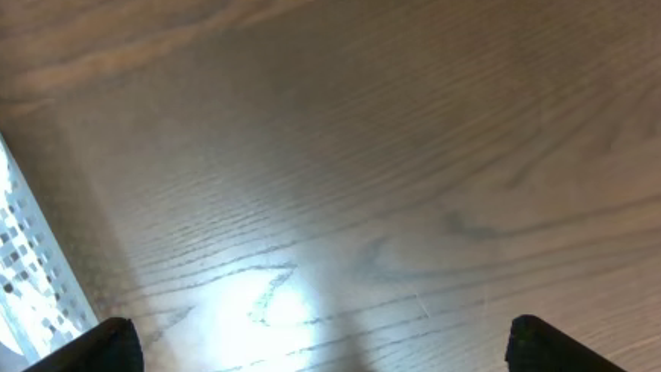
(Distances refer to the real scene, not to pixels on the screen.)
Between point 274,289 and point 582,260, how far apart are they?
24.5 centimetres

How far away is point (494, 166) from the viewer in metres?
0.373

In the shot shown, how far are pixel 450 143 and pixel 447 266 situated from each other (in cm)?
9.7

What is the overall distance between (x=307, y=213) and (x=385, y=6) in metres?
0.158

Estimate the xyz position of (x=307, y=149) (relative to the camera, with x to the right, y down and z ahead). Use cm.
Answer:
(-1.7, -2.7, 36.0)

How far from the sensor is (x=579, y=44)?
35.5 cm

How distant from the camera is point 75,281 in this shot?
1.209 feet

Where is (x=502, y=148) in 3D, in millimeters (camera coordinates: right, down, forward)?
(127, -28, 370)

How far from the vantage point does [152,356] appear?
39.1 centimetres

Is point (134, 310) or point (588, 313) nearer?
point (134, 310)

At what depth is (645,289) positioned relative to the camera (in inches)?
16.00

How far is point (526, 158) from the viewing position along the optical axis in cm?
37.3

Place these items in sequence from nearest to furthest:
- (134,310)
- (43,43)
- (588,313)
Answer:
(43,43)
(134,310)
(588,313)

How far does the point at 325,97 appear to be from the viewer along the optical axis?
35.2 cm

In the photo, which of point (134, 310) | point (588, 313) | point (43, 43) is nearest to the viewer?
point (43, 43)

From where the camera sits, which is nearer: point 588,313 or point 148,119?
point 148,119

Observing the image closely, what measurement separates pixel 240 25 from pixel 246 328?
0.758 ft

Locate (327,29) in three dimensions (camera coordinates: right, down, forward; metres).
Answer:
(-0.002, -0.109, 0.341)

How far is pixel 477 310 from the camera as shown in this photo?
0.401 metres

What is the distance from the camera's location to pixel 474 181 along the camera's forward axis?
375mm

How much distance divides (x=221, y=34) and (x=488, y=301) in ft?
0.948

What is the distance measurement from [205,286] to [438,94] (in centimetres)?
22.7
